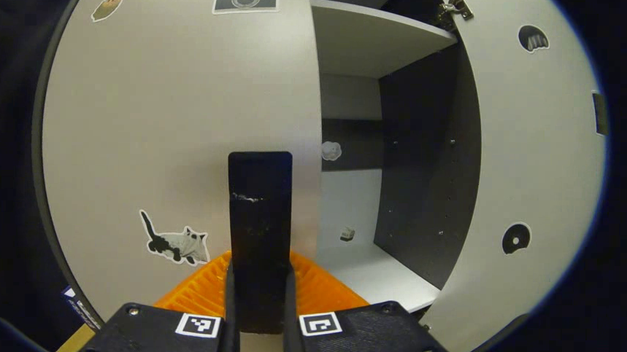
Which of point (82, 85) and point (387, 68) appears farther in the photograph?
point (387, 68)

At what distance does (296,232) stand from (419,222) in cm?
32.8

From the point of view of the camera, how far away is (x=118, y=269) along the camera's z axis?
0.15 m

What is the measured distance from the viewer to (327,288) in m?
0.11

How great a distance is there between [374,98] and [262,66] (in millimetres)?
411

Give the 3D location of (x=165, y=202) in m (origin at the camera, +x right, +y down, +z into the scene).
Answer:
(-0.109, 0.026, 0.149)

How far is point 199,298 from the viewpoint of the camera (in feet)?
0.29

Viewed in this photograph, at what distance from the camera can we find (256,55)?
14.6 cm

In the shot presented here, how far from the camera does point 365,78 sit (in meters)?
0.48

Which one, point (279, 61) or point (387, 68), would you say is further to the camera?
point (387, 68)

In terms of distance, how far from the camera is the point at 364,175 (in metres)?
0.53

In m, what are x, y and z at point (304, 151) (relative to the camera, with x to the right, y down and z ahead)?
(-0.006, -0.019, 0.160)

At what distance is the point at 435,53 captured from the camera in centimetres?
29.4

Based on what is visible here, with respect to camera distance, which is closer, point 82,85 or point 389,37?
point 82,85

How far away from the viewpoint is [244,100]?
0.493ft

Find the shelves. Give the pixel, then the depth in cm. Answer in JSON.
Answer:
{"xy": [375, 35], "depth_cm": 26.1}

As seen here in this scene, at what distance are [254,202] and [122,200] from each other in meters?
0.12

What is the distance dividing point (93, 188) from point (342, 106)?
468 mm
